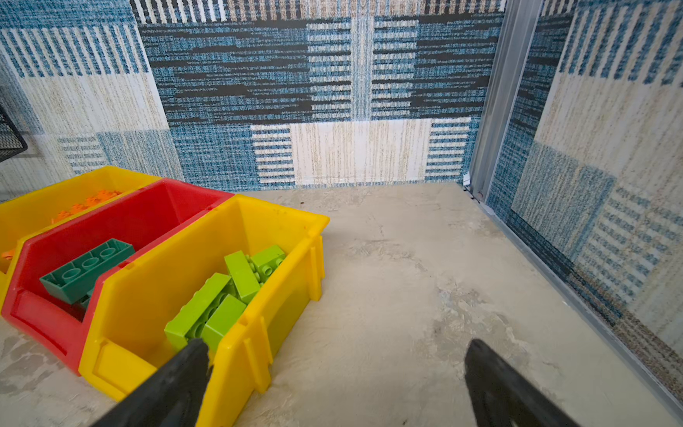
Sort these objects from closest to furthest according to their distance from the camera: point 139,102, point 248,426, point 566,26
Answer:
1. point 248,426
2. point 566,26
3. point 139,102

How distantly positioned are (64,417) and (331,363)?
199 mm

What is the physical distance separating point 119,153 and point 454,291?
584mm

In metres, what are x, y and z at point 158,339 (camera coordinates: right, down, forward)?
(-0.160, 0.102, 0.227)

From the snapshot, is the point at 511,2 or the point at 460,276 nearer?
the point at 460,276

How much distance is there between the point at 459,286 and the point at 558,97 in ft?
0.897

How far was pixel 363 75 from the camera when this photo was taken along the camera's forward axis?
16.94 inches

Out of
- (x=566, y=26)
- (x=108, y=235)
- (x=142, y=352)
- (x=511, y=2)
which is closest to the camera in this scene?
(x=142, y=352)

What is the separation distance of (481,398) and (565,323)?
0.776ft

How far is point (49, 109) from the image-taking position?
428 millimetres

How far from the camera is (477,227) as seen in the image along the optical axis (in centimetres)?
37.6

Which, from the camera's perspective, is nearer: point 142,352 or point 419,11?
point 142,352

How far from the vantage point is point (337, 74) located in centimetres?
42.8

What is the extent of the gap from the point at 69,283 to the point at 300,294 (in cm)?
20.4

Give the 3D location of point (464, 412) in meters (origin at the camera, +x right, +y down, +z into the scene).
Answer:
(0.089, 0.134, 0.192)

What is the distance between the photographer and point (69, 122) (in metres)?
0.438

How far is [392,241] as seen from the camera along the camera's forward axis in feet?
1.154

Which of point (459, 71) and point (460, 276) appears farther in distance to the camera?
point (459, 71)

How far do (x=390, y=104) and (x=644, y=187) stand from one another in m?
0.324

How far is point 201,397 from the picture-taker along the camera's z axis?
0.298 ft

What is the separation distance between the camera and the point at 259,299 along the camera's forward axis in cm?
17.6

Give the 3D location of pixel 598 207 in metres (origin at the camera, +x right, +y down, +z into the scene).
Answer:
(0.292, -0.006, 0.302)

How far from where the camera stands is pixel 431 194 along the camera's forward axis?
45.4 cm
